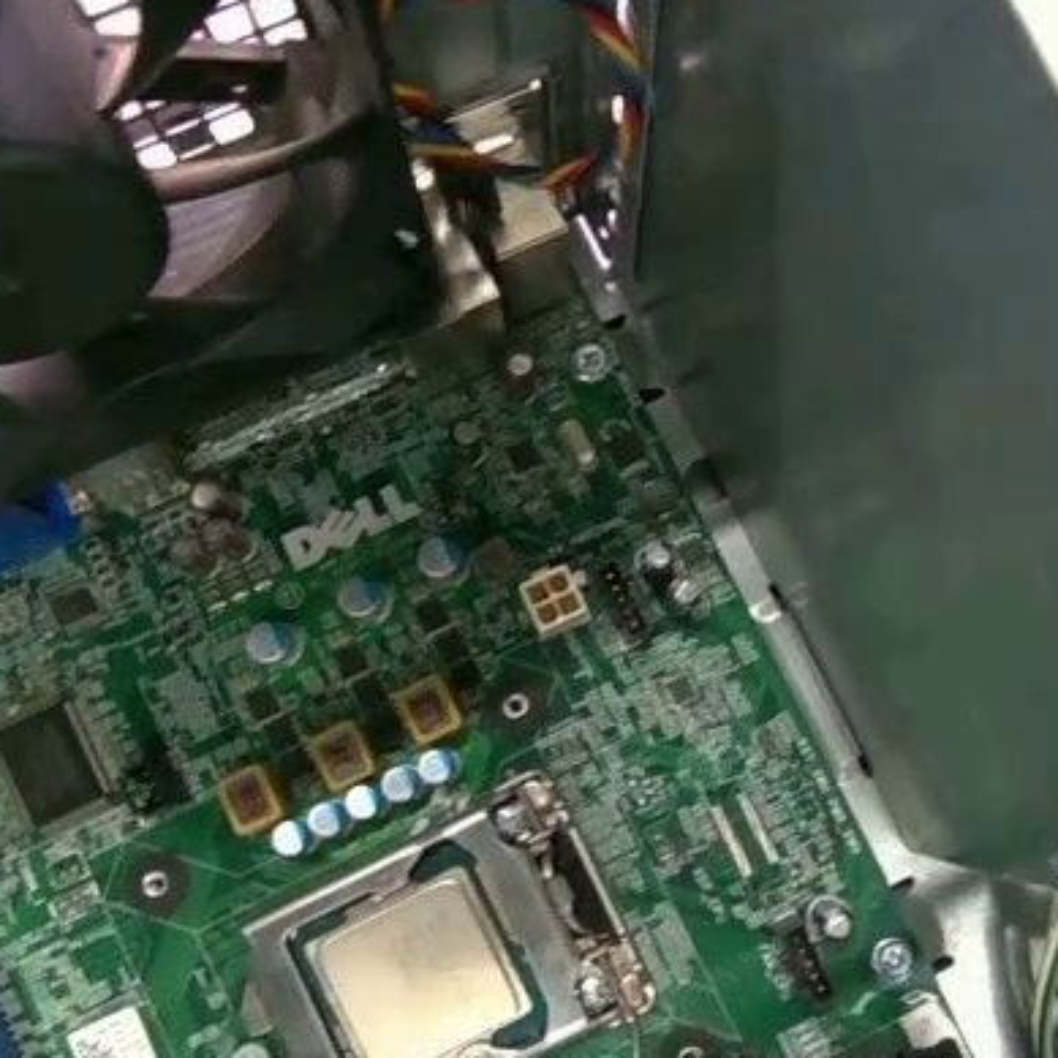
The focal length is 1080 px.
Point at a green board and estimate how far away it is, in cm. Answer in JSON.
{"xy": [664, 724], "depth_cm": 21.1}
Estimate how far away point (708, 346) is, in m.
0.19
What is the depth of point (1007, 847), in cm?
16.3
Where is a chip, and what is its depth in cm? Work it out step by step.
Position in the image: (42, 746)
Opposite edges: (25, 715), (76, 817)
Size in pixels = √((76 - 25)² + (817 - 715)²) = 114 px
Physical size ≈ 2.1 cm
Depth = focal length × physical size / size in pixels = 1080 × 2.1 / 114 = 19.9 cm
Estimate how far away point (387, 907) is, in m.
0.20
